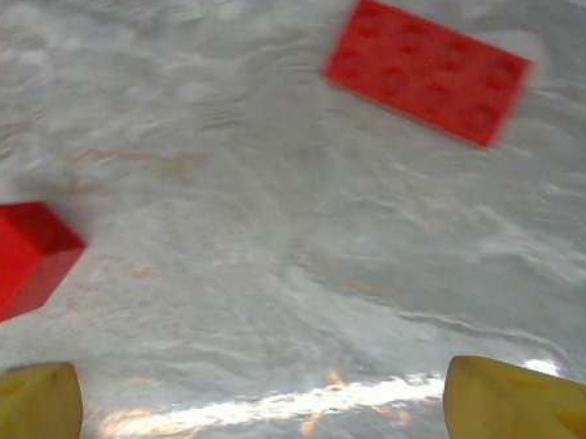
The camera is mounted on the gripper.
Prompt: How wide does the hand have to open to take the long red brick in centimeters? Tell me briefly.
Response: 3.2cm wide.

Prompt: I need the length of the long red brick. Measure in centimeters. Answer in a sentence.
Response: That's around 6.4cm.

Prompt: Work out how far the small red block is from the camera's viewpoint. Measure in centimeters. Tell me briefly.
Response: Depth: 20.0cm.

